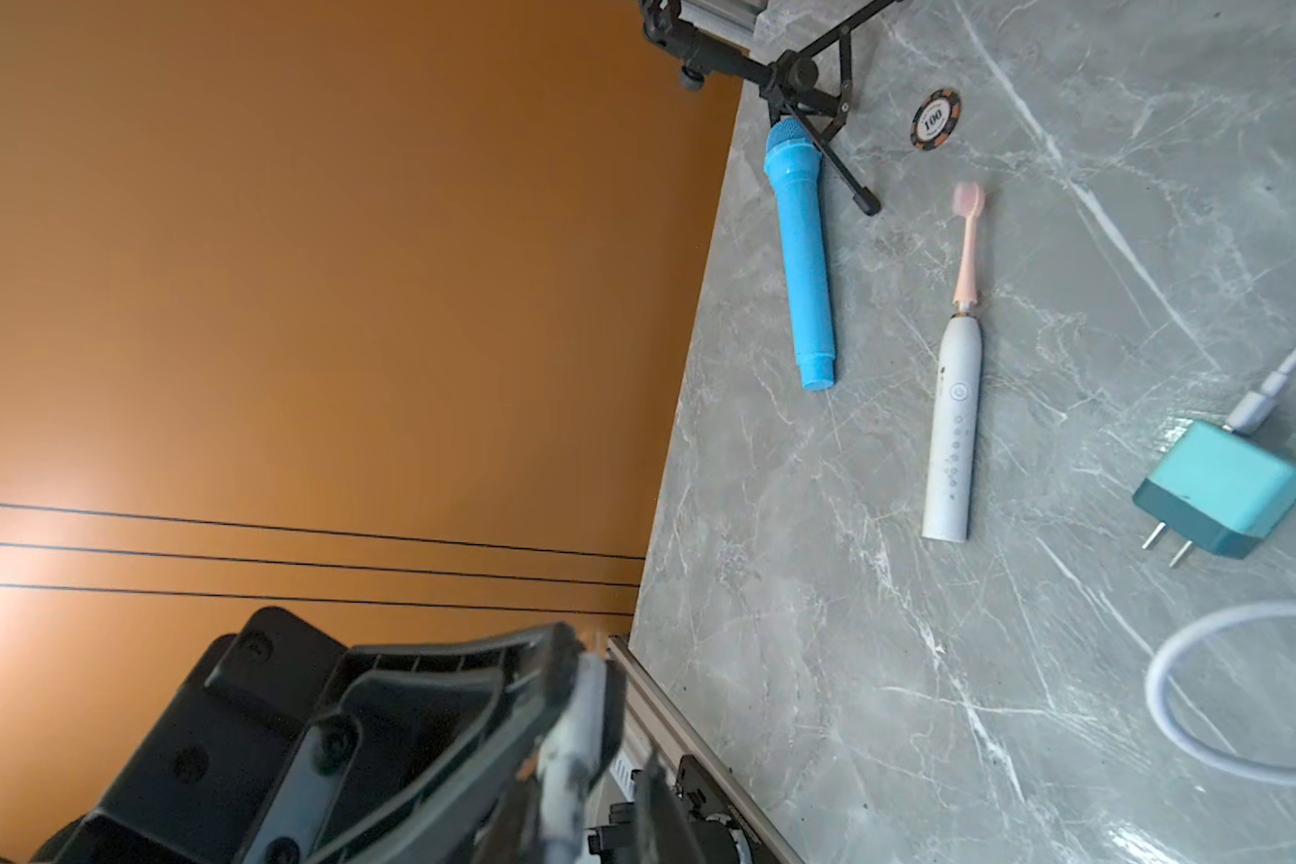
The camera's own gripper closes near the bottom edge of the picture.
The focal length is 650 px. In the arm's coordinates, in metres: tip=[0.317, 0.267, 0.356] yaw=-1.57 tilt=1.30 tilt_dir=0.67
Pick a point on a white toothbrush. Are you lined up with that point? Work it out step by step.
White toothbrush: at (952, 439)
Going straight down, the gripper lands at: (591, 815)
Gap right in the picture ~ -0.157 m, ignoring height (the point only appears right of the landing spot because of the viewpoint)
Gap up in the picture ~ 0.173 m
Picture right, in the arm's axes = (cos(yaw), sin(yaw)) = (cos(-1.57), sin(-1.57)) = (0.001, -1.000)
Picture up, in the arm's axes = (-sin(yaw), cos(yaw)) = (1.000, 0.001)
Move = gap right * picture right + gap up * picture up = -0.157 * (0.001, -1.000) + 0.173 * (1.000, 0.001) = (0.173, 0.157) m
Goal = tip + move = (0.317, 0.267) + (0.173, 0.157) = (0.490, 0.424) m
Length of the move = sqrt(0.173**2 + 0.157**2) = 0.234 m
Lined up (within 0.02 m)? 0.234 >= 0.02, so no
